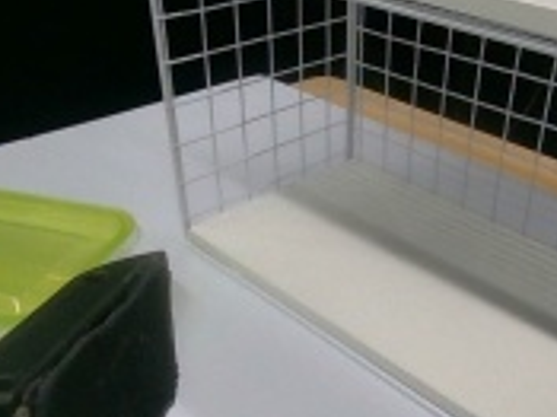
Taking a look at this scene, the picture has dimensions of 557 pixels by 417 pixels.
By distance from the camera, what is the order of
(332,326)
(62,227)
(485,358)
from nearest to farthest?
(485,358) → (332,326) → (62,227)

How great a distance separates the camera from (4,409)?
67mm

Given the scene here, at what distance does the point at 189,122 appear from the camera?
2.157 feet

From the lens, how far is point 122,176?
1.853ft

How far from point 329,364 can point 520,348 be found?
102mm

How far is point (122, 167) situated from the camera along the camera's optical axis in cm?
58.0

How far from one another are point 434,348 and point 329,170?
215mm

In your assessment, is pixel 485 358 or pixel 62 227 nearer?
pixel 485 358

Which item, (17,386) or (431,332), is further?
(431,332)

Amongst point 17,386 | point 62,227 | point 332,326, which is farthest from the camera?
point 62,227

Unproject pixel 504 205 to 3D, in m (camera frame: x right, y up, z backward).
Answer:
(0.168, 0.003, -0.498)

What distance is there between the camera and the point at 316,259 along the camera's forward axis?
0.429 metres

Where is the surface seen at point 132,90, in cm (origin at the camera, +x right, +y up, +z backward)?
(-18.4, 15.1, -94.8)

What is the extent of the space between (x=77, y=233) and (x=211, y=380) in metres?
0.117

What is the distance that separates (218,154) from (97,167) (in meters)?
0.095

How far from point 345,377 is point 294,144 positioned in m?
0.287

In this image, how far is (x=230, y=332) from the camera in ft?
1.294

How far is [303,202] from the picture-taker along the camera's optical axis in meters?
0.491

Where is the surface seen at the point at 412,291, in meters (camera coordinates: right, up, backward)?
(0.079, -0.048, -0.397)

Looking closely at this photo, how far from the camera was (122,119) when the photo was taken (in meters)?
0.666

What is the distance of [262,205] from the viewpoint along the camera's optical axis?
49.0 centimetres

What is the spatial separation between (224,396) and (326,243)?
0.132 m

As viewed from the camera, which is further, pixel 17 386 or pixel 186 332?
pixel 186 332
